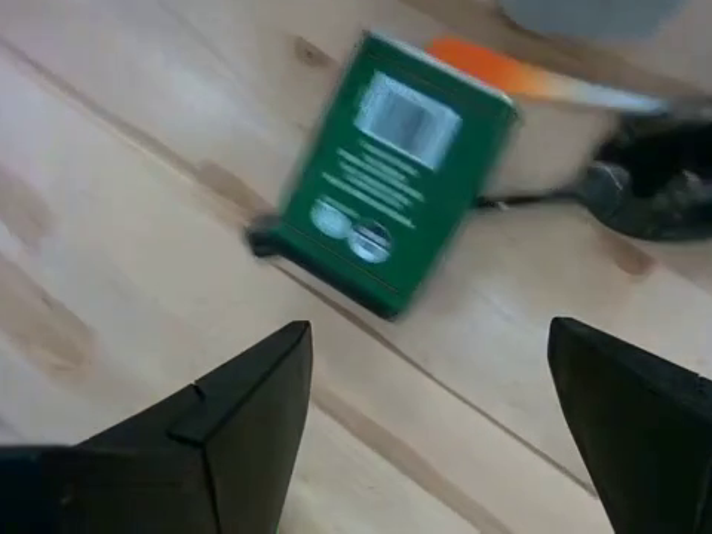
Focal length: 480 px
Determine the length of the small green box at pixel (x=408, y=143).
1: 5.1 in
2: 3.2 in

2

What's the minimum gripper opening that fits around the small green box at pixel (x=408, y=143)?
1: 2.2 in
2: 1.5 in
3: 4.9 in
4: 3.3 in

1

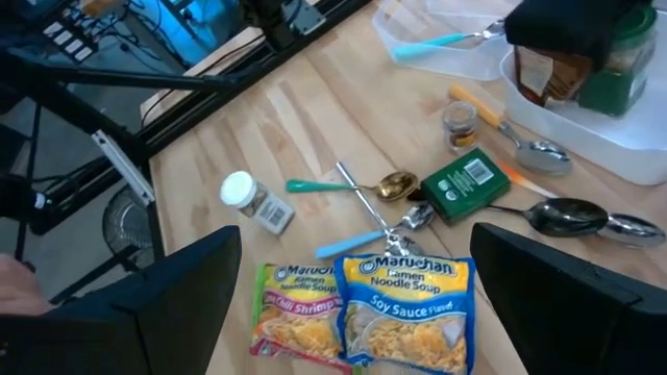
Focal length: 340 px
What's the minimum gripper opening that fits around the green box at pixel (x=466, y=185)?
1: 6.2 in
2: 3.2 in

2

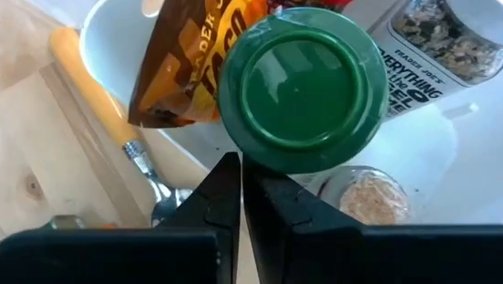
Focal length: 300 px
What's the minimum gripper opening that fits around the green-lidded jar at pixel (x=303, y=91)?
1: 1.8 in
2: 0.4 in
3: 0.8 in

1

